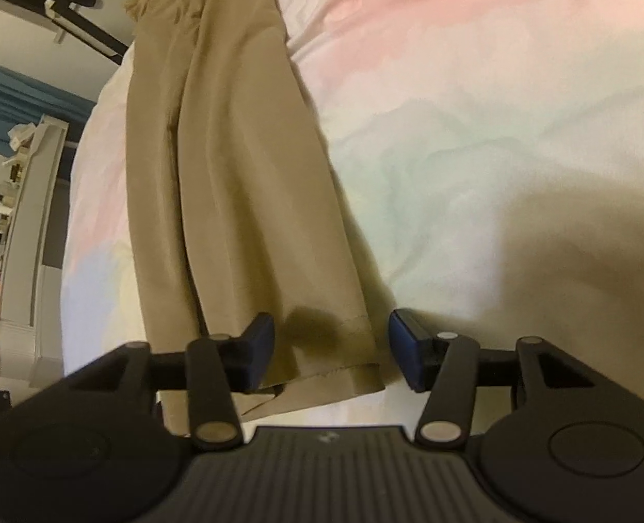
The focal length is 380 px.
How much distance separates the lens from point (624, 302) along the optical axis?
0.097 meters

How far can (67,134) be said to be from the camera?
5.119 ft

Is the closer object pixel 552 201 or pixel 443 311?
pixel 552 201

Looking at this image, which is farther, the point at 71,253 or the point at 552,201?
the point at 71,253

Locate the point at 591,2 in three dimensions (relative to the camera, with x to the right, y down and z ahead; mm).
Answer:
(114, -106, 103)

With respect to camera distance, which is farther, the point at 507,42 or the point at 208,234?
the point at 208,234

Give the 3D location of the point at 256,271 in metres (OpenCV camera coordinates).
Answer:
(-0.030, 0.005, 0.174)

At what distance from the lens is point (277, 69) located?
21.6 cm

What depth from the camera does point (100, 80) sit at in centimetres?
151.8

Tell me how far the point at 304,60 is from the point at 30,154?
1.648 m

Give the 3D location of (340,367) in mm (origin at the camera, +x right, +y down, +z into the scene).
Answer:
(7, 41, 145)

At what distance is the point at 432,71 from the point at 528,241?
9.1 cm

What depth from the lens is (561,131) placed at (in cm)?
11.6

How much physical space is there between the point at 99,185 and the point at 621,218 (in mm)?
573

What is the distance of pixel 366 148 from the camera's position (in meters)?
0.176

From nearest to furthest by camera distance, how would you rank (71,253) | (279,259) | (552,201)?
(552,201) < (279,259) < (71,253)

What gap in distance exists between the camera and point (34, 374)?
104.4 cm

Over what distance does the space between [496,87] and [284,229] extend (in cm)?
11.1

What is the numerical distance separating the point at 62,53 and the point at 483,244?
6.572 ft

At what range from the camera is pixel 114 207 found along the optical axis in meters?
0.415

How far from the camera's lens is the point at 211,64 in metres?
0.260

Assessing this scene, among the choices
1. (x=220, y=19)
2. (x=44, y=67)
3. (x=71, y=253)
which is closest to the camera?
(x=220, y=19)

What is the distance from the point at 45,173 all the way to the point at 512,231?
5.703 ft
